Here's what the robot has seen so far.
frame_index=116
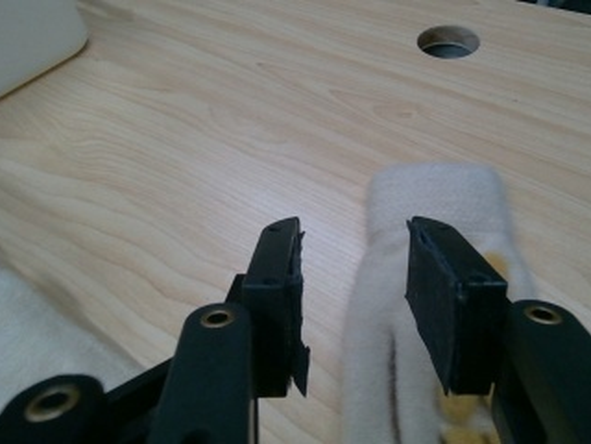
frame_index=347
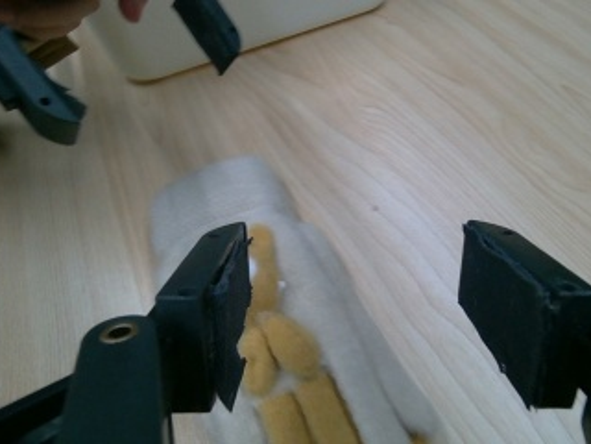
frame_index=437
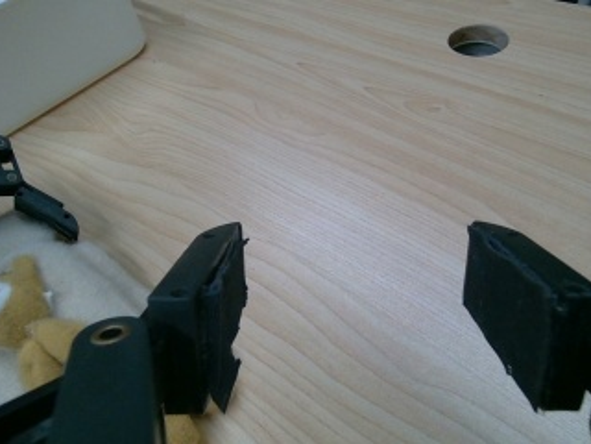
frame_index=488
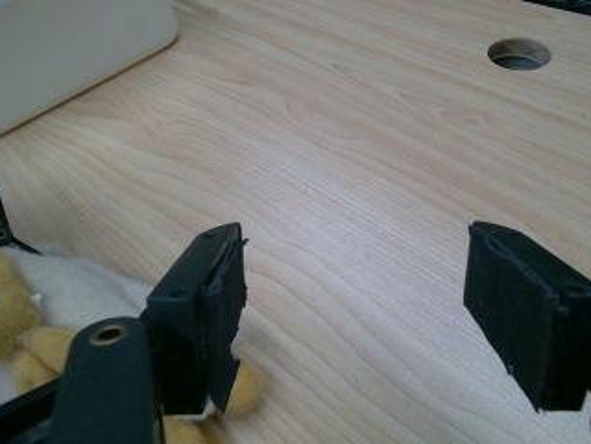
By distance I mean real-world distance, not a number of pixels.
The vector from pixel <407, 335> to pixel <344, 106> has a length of 19.2 cm.
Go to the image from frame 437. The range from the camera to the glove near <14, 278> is 20.7 cm.
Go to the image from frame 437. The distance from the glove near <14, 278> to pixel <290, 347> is 14.2 cm.
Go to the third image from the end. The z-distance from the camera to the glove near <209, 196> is 23.2 cm.
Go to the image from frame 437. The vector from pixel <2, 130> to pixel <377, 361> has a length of 38.2 cm.
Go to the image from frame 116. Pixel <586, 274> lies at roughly 18.9 cm from the camera.
